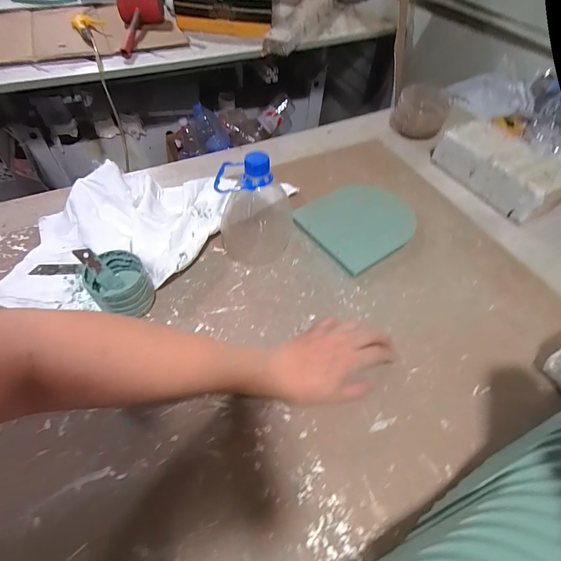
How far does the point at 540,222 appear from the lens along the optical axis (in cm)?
56.6

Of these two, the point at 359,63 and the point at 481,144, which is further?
the point at 359,63

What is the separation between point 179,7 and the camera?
112.1 cm

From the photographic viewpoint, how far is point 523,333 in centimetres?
43.3

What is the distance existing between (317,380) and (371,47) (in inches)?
54.45

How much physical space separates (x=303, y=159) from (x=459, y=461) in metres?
0.531

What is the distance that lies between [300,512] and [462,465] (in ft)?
0.547

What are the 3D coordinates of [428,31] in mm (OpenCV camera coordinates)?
(525, -887, 1235)

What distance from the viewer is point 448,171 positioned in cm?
64.1

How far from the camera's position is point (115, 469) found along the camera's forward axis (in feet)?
1.008

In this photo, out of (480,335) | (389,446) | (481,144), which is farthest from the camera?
(481,144)

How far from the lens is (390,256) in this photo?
49.3cm

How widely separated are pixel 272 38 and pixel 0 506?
120.5 cm

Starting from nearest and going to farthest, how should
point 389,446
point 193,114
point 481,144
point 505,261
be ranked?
point 389,446, point 505,261, point 481,144, point 193,114

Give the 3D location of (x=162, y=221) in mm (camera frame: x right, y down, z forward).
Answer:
(-169, -83, 474)

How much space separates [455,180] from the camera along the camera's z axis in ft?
2.043

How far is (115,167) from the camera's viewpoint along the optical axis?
46.9 centimetres

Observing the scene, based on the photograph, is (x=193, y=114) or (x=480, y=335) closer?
(x=480, y=335)

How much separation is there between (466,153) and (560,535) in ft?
1.827

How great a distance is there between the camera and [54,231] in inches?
19.05

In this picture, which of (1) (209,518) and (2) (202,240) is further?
(2) (202,240)

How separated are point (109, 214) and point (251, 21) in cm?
95.7

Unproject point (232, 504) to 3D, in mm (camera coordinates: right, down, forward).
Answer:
(-45, 204, 298)
